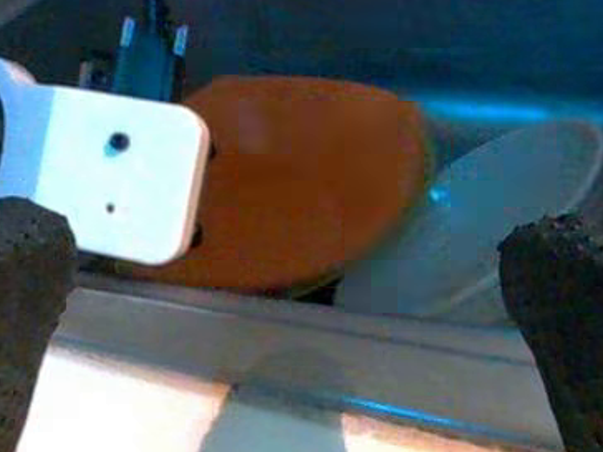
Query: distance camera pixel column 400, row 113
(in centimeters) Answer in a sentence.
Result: Pixel column 400, row 113 appears at a camera distance of 39.9 cm.
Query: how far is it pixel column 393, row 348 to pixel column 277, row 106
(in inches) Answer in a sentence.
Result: Pixel column 393, row 348 and pixel column 277, row 106 are 11.4 in apart.
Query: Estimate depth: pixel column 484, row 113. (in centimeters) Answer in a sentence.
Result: Relative to the camera, pixel column 484, row 113 sits at a depth of 47.3 cm.
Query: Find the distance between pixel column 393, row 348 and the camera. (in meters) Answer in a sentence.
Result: Relative to the camera, pixel column 393, row 348 sits at a depth of 0.151 m.
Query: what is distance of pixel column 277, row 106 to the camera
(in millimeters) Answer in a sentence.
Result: In this image, the depth of pixel column 277, row 106 is roughly 420 mm.
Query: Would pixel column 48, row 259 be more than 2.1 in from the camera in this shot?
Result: yes
